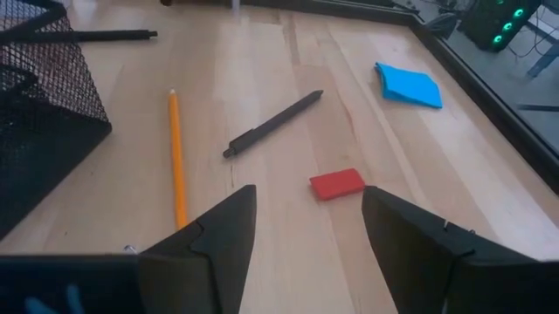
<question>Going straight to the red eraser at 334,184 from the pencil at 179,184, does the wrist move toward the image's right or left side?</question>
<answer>right</answer>
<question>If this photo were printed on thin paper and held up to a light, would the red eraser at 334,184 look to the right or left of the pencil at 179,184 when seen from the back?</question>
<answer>left</answer>
